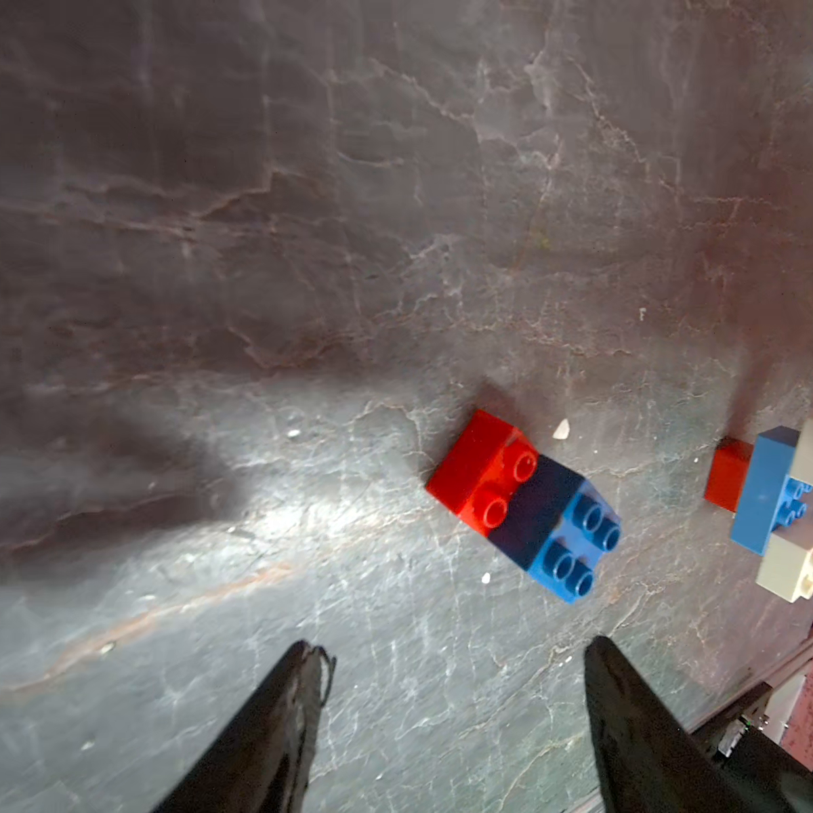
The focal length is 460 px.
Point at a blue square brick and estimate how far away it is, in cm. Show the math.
Pixel: (561, 529)
Edge pixels: (530, 575), (590, 483)
Apparent span = sqrt((590 - 530)^2 + (575 - 483)^2) = 110 px
Real span ≈ 3.1 cm
Distance from the camera = focal length * real span / apparent span = 460 * 3.1 / 110 = 13.0 cm
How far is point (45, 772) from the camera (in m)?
0.107
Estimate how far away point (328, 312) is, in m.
0.117
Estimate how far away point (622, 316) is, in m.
0.187
